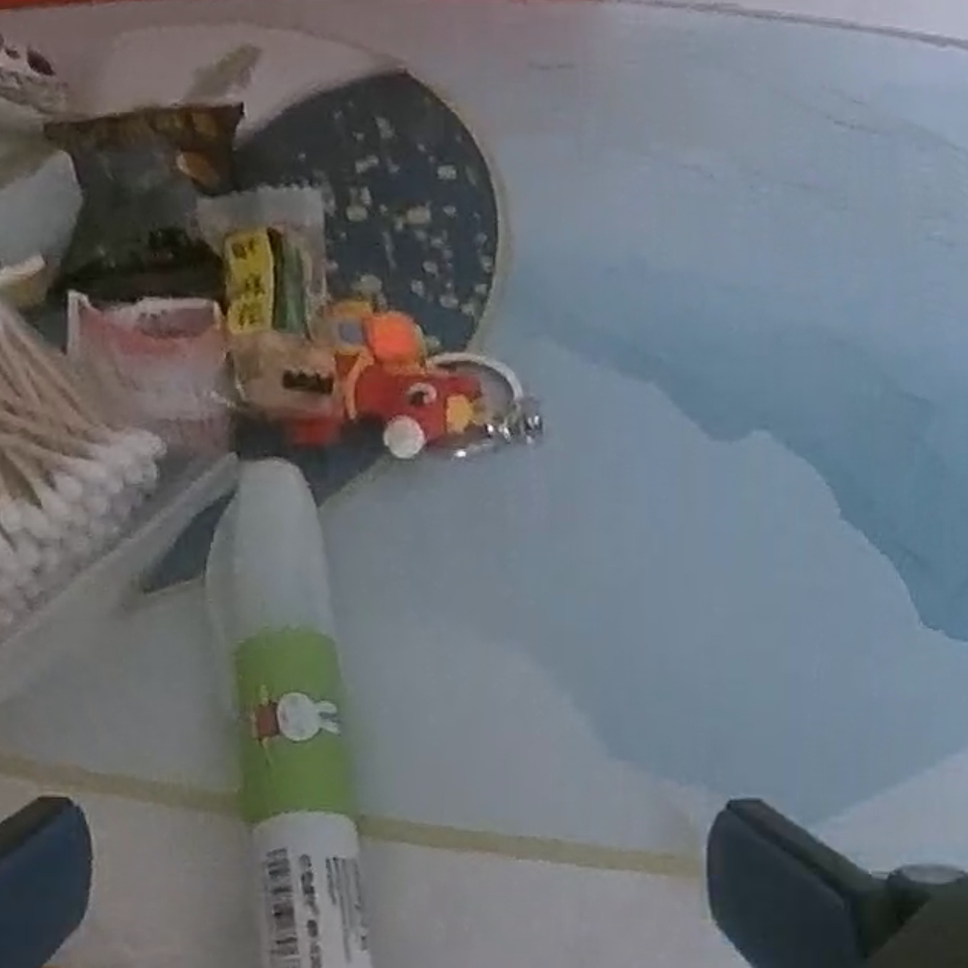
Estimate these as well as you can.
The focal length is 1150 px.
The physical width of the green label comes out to 18 mm.
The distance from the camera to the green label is 198 mm.
